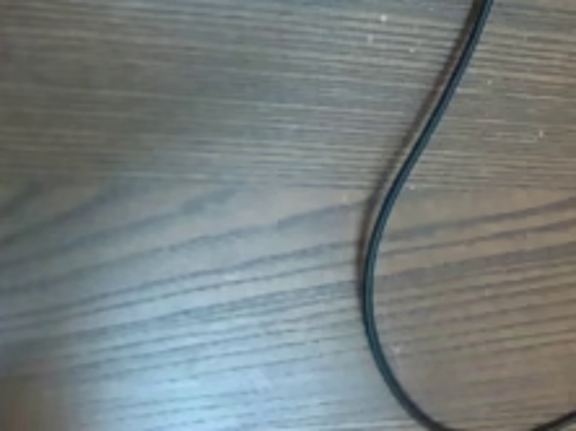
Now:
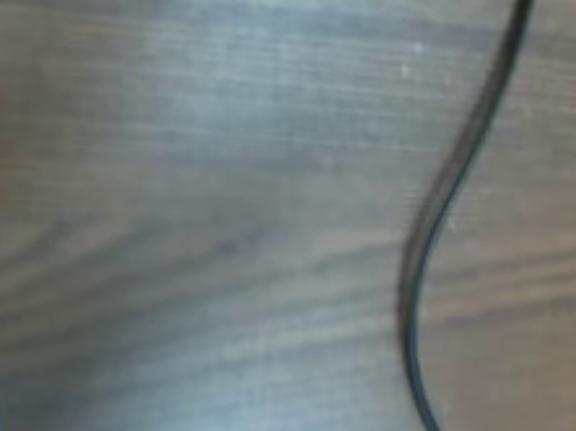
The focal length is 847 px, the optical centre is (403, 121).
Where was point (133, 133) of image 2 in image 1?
[100, 99]
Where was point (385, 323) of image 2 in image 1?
[344, 274]
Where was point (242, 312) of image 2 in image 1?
[207, 265]
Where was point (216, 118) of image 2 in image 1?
[182, 84]
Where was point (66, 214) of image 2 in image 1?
[36, 175]
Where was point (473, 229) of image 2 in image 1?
[431, 190]
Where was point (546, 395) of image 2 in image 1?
[494, 340]
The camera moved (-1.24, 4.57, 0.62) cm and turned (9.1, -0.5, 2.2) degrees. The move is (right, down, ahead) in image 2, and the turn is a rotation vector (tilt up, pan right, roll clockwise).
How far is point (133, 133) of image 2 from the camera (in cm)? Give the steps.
Match in image 1: (100, 99)
Lens distortion: small
Without the rotation = (100, 99) rotated by (-9.1, 0.5, -2.2) degrees = (107, 246)
Disparity in y = 246 − 133 = 113 px
Pixels from centre = 246 − 121 = 125 px
Depth = (focal length × move down − pixels from centre × move ahead) ÷ disparity = (847 × 4.57 − 125 × 0.62) ÷ 113 = (3870.79 − 77.5) ÷ 113 = 3793.29 ÷ 113 = 33.6 cm
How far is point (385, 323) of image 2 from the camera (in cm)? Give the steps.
Match in image 1: (344, 274)
Lens distortion: small
Without the rotation = (344, 274) rotated by (-9.1, 0.5, -2.2) degrees = (358, 420)
Disparity in y = 420 − 323 = 97 px
Pixels from centre = 420 − 121 = 299 px
Depth = (focal length × move down − pixels from centre × move ahead) ÷ disparity = (847 × 4.57 − 299 × 0.62) ÷ 97 = (3870.79 − 185.38) ÷ 97 = 3685.41 ÷ 97 = 38.0 cm
